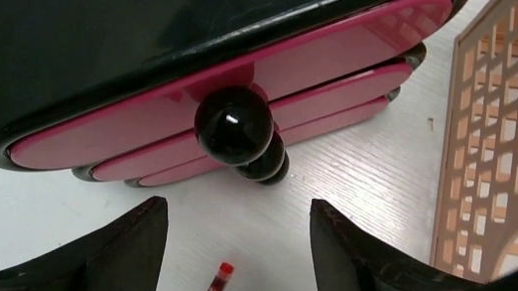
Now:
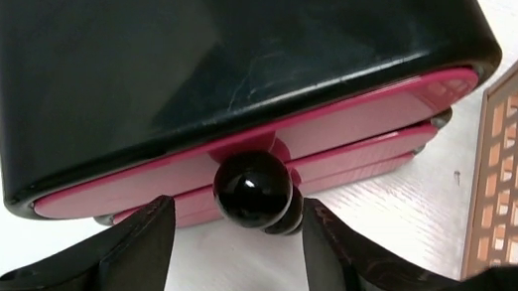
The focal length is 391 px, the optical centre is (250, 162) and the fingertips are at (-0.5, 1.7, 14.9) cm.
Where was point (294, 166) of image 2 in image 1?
[274, 107]
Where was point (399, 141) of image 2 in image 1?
[375, 81]
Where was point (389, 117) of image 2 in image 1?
[365, 51]
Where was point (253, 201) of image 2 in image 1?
[235, 137]
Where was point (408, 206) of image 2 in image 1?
[384, 153]
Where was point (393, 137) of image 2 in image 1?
[369, 76]
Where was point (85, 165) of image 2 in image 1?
[62, 103]
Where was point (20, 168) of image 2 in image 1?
out of view
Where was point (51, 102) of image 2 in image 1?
[20, 39]
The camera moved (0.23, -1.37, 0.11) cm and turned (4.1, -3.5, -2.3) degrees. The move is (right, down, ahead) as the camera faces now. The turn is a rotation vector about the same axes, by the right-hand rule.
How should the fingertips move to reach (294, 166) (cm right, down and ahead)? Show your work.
Same point in image 1: (274, 107)
Lens distortion: small
Corrected for the turn = (274, 107) rotated by (-4.1, 3.5, 2.3) degrees = (299, 137)
Parallax in y = 137 − 166 = -29 px
Pixels from centre = 137 − 162 = -25 px
Depth = (focal length × move down − pixels from centre × move ahead) ÷ parallax = (391 × (-1.37) − (-25) × 0.11) ÷ (-29) = (-535.67 − (-2.75)) ÷ (-29) = -532.92 ÷ (-29) = 18.4 cm
Right of the camera = (x − centre x) × depth ÷ focal length = (294 − 250) × 18.4 ÷ 391 = 2.1 cm
Down from the camera = (y − centre y) × depth ÷ focal length = (166 − 162) × 18.4 ÷ 391 = 0.2 cm
From the fingertips = (right, down, depth) − fingertips = (2.1, 0.2, 18.4) − (-0.5, 1.7, 14.9) = (2.6, -1.5, 3.5) cm
Between the fingers? no
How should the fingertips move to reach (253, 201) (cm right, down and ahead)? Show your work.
Same point in image 1: (235, 137)
Lens distortion: small
Corrected for the turn = (235, 137) rotated by (-4.1, 3.5, 2.3) degrees = (259, 165)
Parallax in y = 165 − 201 = -36 px
Pixels from centre = 165 − 162 = 3 px
Depth = (focal length × move down − pixels from centre × move ahead) ÷ parallax = (391 × (-1.37) − 3 × 0.11) ÷ (-36) = (-535.67 − 0.33) ÷ (-36) = -536 ÷ (-36) = 14.9 cm
Right of the camera = (x − centre x) × depth ÷ focal length = (253 − 250) × 14.9 ÷ 391 = 0.1 cm
Down from the camera = (y − centre y) × depth ÷ focal length = (201 − 162) × 14.9 ÷ 391 = 1.5 cm
From the fingertips = (right, down, depth) − fingertips = (0.1, 1.5, 14.9) − (-0.5, 1.7, 14.9) = (0.6, -0.2, 0.0) cm
Between the fingers? yes
